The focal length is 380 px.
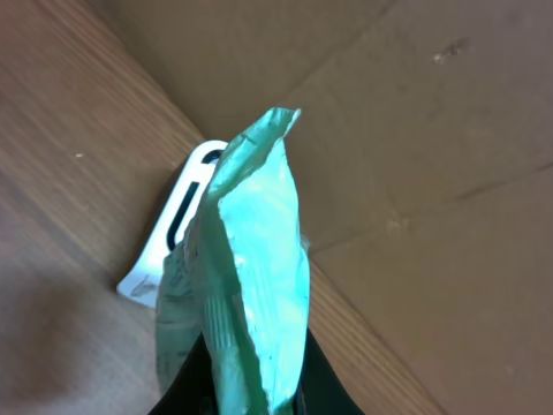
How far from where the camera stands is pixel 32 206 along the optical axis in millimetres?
266

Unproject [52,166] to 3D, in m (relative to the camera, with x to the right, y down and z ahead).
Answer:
(-0.172, -0.031, 0.283)

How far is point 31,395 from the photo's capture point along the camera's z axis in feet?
0.76

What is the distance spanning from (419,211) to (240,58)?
19.9 cm

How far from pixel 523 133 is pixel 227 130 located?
0.25 meters

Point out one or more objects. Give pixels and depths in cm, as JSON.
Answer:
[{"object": "brown sheet", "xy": [457, 137], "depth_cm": 26.3}, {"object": "packet", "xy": [264, 236], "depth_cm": 7.6}]

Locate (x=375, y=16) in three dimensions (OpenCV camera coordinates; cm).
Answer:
(6.5, -12.5, 24.5)

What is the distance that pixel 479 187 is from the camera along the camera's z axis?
27.5 centimetres

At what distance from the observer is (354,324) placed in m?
0.41

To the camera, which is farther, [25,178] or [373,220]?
[373,220]

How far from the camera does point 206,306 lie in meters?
0.07

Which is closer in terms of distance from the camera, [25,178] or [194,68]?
[25,178]

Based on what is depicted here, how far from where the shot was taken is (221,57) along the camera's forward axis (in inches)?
12.76

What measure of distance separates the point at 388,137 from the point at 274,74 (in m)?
0.11

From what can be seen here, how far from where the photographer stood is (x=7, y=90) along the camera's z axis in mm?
282

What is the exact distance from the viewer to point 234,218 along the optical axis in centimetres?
7.3

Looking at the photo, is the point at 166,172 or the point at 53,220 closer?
the point at 53,220

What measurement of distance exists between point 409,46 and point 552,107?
9.3cm
